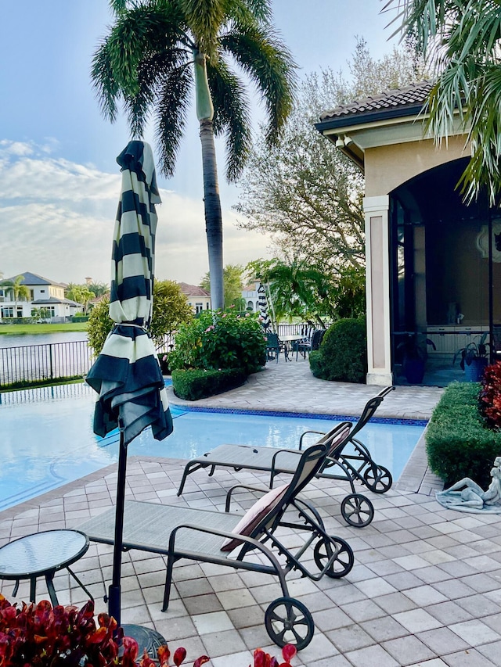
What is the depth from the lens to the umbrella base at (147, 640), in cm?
254.3
